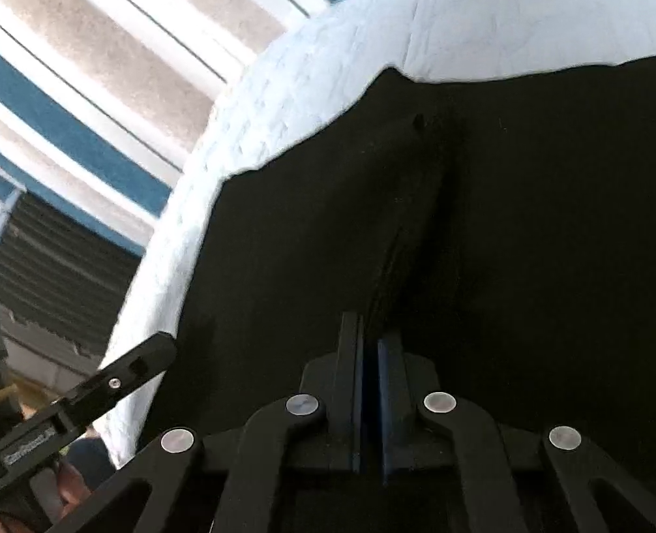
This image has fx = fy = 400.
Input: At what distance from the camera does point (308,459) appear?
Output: Around 6.8 cm
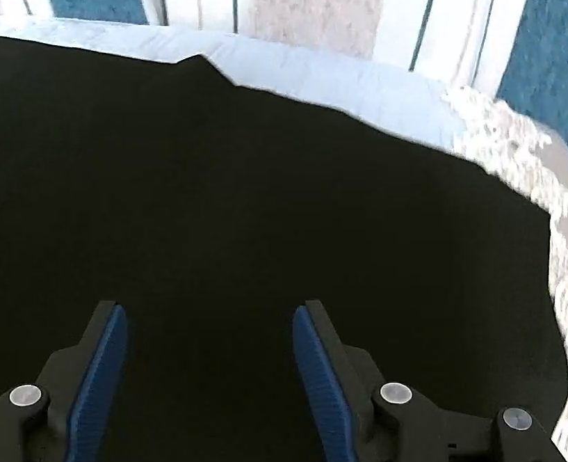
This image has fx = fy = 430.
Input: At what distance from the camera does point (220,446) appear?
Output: Around 16.9 cm
